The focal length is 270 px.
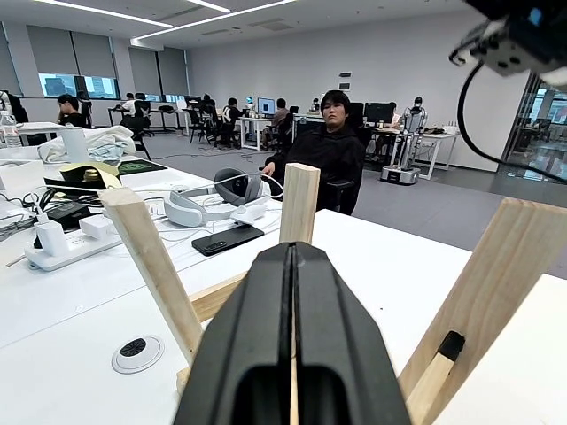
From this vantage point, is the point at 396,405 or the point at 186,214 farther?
the point at 186,214

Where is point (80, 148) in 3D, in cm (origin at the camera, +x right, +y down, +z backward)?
(-92.1, -37.2, -118.5)

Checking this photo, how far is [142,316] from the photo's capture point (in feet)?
1.30

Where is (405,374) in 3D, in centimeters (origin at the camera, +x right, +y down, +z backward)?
(10.0, 12.3, -23.2)

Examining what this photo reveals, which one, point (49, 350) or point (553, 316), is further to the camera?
point (553, 316)

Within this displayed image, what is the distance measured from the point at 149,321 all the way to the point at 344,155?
1508mm

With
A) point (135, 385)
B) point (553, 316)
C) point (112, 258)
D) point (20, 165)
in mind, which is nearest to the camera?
point (135, 385)

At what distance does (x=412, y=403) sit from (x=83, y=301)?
478 mm

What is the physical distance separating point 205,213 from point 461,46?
2.026ft

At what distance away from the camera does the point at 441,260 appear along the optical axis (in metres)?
0.57

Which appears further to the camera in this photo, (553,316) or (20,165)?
(20,165)

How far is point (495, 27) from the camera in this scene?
0.14 m

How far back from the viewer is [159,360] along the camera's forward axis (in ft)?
1.08

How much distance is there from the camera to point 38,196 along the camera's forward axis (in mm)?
833

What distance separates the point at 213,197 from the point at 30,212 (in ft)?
1.57

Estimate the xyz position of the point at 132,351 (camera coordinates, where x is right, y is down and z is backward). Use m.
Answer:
(-0.197, 0.149, -0.339)

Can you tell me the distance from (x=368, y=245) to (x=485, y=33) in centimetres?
49.9

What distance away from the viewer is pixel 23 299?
1.386 feet

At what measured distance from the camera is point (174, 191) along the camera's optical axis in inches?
28.33

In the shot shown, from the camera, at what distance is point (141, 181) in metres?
1.05

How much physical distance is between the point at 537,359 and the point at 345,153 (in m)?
1.46

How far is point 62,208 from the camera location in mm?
673

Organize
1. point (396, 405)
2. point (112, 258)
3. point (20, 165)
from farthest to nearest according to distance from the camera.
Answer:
point (20, 165), point (112, 258), point (396, 405)
